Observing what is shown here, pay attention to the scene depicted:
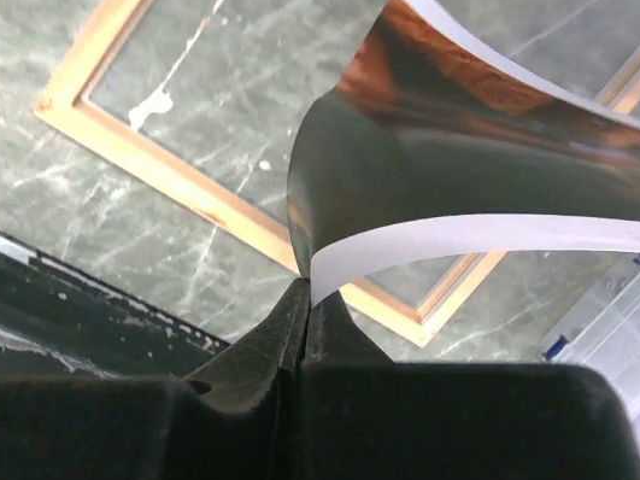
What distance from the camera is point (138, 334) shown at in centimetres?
39.7

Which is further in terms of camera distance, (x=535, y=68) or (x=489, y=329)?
(x=489, y=329)

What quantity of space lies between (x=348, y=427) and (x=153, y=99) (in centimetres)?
33.2

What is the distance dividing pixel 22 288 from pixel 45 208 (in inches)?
2.43

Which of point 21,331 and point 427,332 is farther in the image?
point 427,332

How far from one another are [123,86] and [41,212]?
0.100m

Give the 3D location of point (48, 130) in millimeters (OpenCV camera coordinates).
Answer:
(-167, -67, 324)

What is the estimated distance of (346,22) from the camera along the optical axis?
0.337 metres

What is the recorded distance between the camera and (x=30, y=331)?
0.373m

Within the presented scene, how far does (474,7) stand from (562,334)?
30.7 centimetres

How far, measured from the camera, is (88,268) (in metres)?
0.368

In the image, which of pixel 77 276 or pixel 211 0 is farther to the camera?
pixel 77 276

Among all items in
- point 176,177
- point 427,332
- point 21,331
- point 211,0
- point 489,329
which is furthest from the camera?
point 489,329

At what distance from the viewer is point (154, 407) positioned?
0.033 metres

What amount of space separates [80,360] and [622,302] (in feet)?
1.491

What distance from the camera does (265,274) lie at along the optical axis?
0.403 meters

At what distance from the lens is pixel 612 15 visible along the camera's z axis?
1.241 ft

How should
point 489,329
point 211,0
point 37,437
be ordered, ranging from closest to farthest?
1. point 37,437
2. point 211,0
3. point 489,329

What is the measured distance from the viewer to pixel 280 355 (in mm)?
90

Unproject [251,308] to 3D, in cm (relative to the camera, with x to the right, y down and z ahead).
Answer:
(-5.3, 5.3, 41.2)

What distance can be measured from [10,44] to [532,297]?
0.446 m

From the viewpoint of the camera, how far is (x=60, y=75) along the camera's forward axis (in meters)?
0.296

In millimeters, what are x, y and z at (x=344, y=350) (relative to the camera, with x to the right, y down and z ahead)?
(4, 19, 91)
